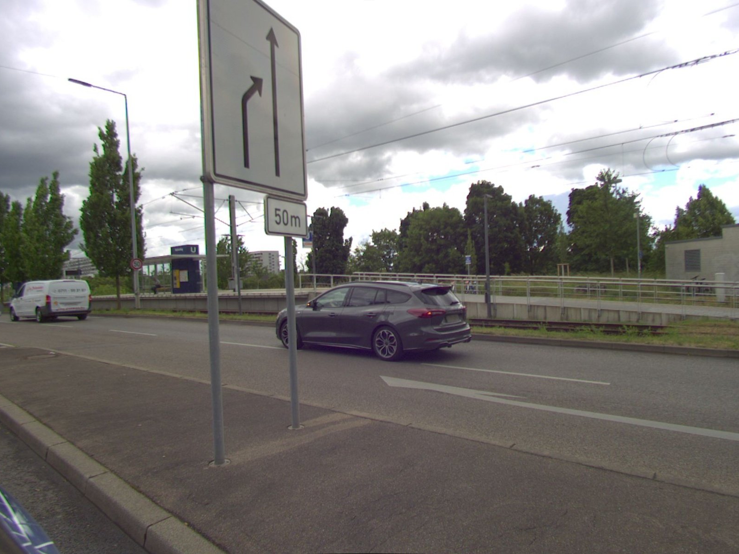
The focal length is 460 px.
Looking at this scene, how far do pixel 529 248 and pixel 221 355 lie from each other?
3974cm

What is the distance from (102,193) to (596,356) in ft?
87.7

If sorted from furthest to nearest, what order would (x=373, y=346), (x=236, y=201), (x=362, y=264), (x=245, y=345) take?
(x=362, y=264), (x=236, y=201), (x=245, y=345), (x=373, y=346)

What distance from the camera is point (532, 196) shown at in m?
47.6

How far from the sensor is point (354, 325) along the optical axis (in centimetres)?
899

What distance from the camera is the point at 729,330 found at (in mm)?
11732

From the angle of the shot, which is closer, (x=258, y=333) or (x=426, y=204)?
(x=258, y=333)

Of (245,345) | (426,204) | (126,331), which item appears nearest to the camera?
(245,345)

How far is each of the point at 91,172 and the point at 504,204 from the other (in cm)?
3370

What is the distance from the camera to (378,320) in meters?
8.60

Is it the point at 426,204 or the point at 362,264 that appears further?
the point at 426,204

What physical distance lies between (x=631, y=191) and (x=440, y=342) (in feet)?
90.3

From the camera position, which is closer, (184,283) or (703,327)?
(703,327)

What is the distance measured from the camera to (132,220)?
78.8 ft

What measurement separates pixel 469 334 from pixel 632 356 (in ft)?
10.9

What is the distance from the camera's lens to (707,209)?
1583 inches

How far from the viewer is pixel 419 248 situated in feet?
147

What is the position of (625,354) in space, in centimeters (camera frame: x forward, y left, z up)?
(855, -476, -140)

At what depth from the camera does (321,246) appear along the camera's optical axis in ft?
189

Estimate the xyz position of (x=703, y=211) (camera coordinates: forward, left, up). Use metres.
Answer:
(40.09, -29.25, 5.57)

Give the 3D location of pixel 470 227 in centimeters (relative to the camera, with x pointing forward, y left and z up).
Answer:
(4433, -979, 463)

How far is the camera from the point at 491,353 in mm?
8971

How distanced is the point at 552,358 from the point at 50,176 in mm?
37563
